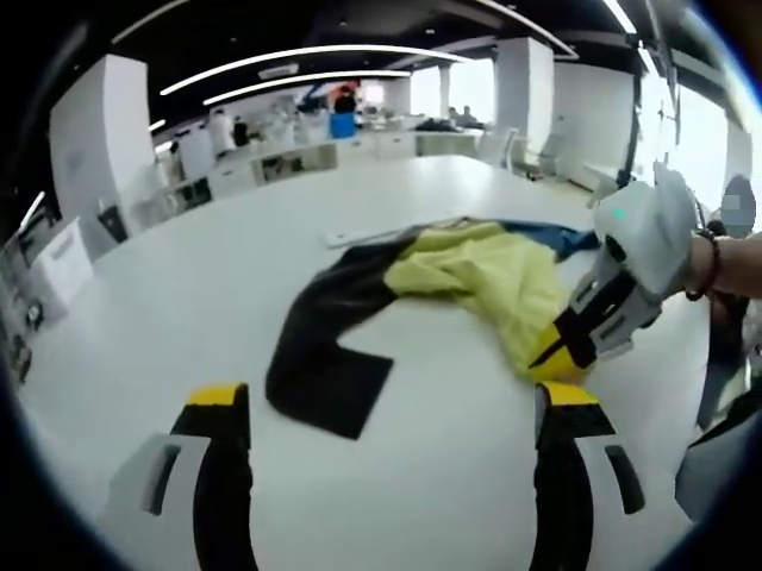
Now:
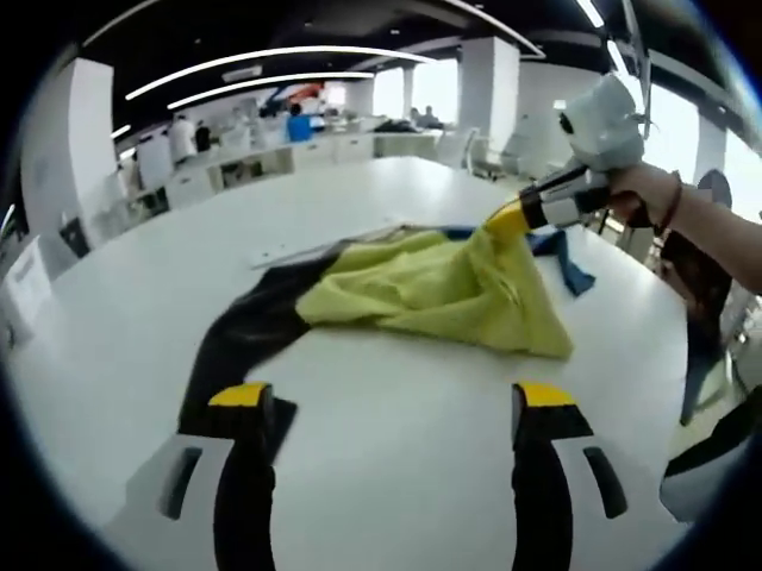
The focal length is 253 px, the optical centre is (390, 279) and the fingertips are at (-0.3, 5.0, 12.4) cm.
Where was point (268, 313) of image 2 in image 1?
[355, 285]
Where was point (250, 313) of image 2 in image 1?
[336, 286]
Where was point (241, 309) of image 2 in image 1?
[328, 282]
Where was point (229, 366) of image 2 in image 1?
[320, 333]
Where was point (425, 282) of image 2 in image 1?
[494, 265]
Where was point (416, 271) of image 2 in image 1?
[484, 256]
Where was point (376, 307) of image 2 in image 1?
[455, 282]
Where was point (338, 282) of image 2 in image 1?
[420, 260]
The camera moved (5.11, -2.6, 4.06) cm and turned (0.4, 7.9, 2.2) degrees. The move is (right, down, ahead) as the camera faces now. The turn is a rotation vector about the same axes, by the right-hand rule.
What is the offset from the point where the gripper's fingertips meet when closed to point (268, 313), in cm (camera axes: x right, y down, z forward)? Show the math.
Match in image 1: (355, 285)
Lens distortion: too large to triangulate
Depth by eye ≈ 25.5 cm
Right of the camera ≈ -13.5 cm
Down from the camera ≈ 3.7 cm
Offset = (right, down, depth) - fingertips = (-13.5, 3.7, 25.5) - (-0.3, 5.0, 12.4) = (-13.2, -1.3, 13.1) cm
Would closing now pinch that exact spot? no
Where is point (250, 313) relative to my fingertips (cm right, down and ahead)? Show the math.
Match in image 1: (336, 286)
Lens distortion: too large to triangulate
Depth by eye ≈ 24.8 cm
Right of the camera ≈ -15.5 cm
Down from the camera ≈ 3.7 cm
Offset = (right, down, depth) - fingertips = (-15.5, 3.7, 24.8) - (-0.3, 5.0, 12.4) = (-15.2, -1.3, 12.4) cm
Would closing now pinch that exact spot? no
